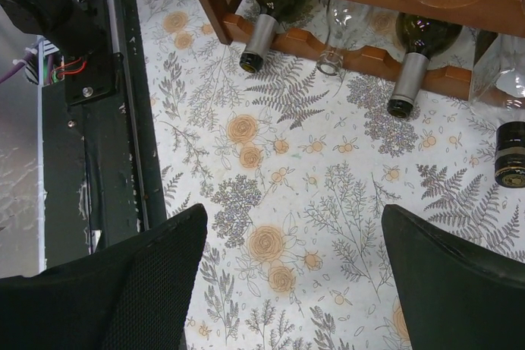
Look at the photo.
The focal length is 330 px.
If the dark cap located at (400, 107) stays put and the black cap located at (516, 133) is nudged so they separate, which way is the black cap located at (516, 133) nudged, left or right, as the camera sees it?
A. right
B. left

A

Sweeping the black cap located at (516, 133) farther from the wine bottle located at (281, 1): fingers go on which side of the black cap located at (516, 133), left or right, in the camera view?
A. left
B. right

A

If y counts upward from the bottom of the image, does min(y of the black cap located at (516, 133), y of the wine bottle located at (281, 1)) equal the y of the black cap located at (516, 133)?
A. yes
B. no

A

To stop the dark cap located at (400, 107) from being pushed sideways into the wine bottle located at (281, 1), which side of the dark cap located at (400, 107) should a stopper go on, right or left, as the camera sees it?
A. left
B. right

A

